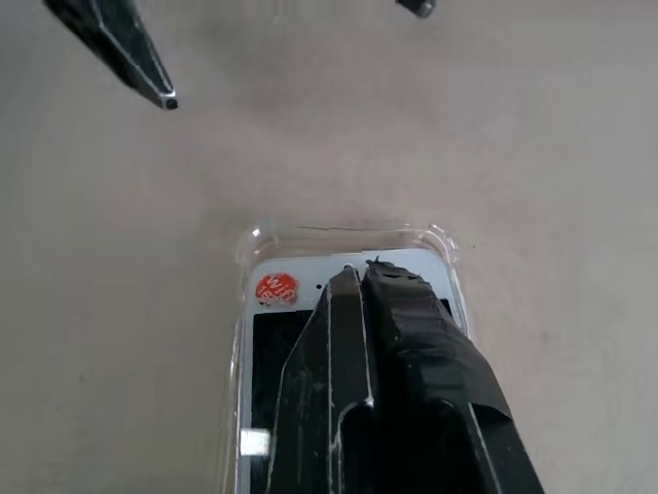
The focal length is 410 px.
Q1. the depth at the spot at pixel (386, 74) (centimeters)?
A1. Depth: 14 cm.

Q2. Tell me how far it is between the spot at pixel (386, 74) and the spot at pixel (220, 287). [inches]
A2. 4 in or so.

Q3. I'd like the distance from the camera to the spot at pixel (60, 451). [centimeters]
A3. The depth is 9 cm.

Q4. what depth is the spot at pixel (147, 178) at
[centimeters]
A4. 12 cm, roughly.

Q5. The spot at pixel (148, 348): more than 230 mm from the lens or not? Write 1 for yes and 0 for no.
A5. 0

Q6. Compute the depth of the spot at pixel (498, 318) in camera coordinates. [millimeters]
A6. 106 mm, roughly.

